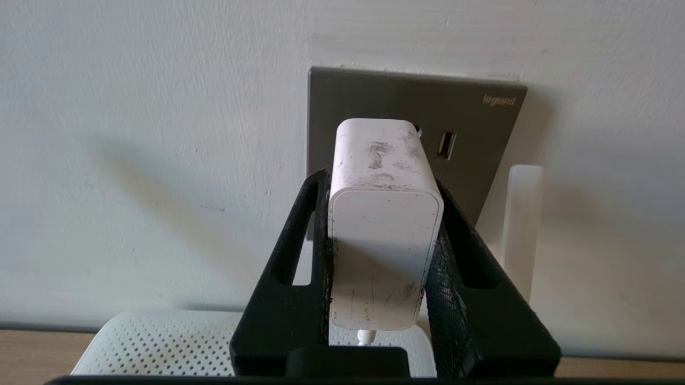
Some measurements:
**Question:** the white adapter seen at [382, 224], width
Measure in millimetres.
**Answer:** 31 mm wide.

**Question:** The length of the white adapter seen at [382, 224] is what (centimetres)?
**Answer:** My estimate is 7.4 cm.

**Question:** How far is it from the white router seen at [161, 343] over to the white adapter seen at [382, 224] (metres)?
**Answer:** About 0.182 m apart.

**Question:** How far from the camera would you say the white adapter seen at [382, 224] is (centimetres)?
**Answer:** About 9.6 cm.

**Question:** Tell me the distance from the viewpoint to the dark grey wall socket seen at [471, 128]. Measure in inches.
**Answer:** Maybe 6.0 in.

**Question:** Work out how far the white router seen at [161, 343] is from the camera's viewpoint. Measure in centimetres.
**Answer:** Depth: 20.8 cm.

